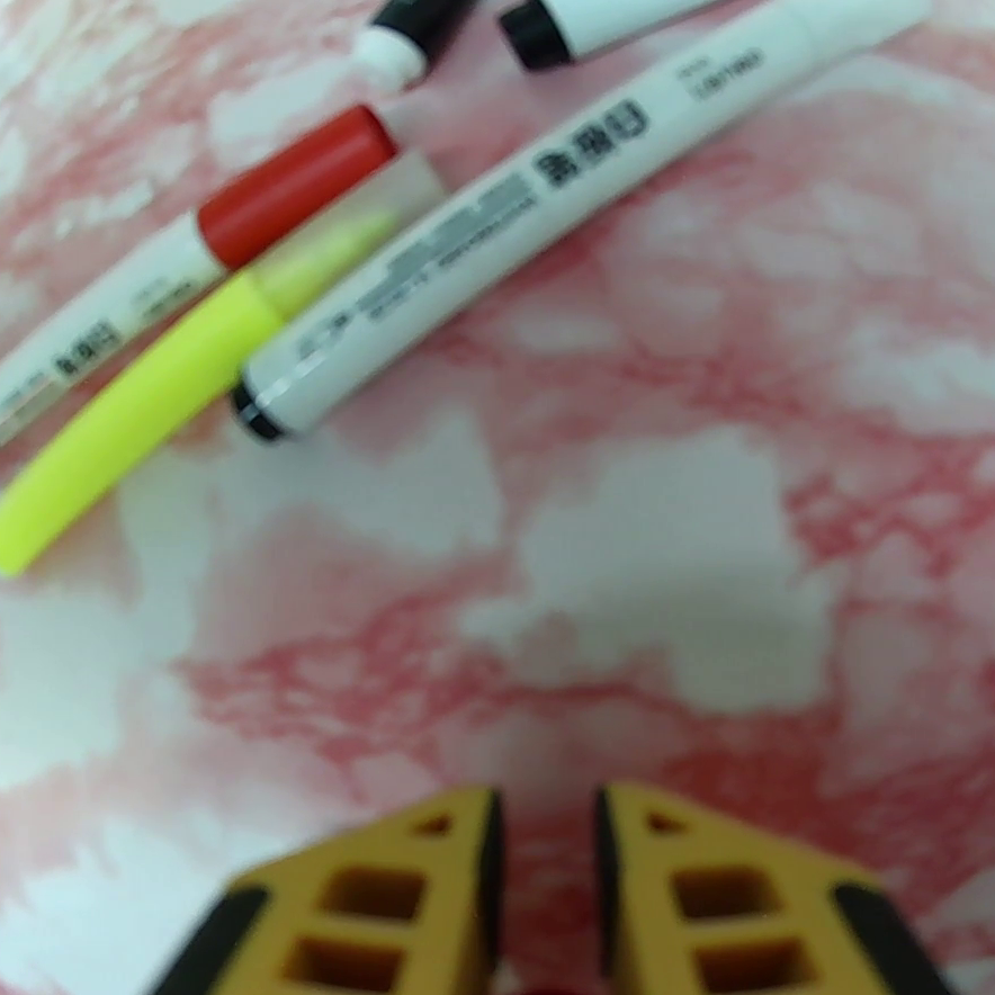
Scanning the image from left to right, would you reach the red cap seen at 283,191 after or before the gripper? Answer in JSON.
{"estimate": "before"}

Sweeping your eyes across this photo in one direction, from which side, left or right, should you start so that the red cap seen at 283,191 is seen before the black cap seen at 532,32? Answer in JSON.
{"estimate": "left"}

